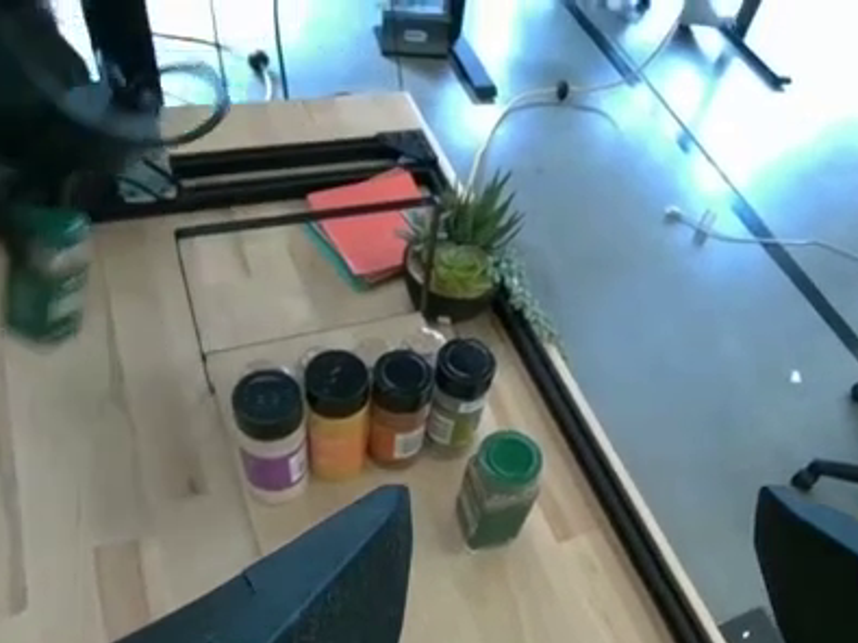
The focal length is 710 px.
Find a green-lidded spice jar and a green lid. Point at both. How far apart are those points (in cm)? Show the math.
Green-lidded spice jar: pixel (496, 498), depth ≈ 48.4 cm
Green lid: pixel (511, 455), depth ≈ 48.0 cm
Gap across the image ≈ 3.2 cm
Depth gap = 48.4 − 48.0 = 0.4 cm
Total distance = √(gap across the image² + depth gap²) = √(3.2² + 0.4²) = 3.2 cm
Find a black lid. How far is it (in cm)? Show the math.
Pixel: (270, 411)
Edges: (233, 405), (303, 405)
Apparent size = 303 − 233 = 70 px
Real size ≈ 4.3 cm
Depth = focal length × real size ÷ apparent size = 710 × 4.3 ÷ 70 = 43.6 cm
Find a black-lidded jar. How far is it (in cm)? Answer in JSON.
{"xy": [468, 366], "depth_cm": 51.8}
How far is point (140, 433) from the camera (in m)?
0.596
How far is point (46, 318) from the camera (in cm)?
54.7
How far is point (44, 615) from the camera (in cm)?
49.8
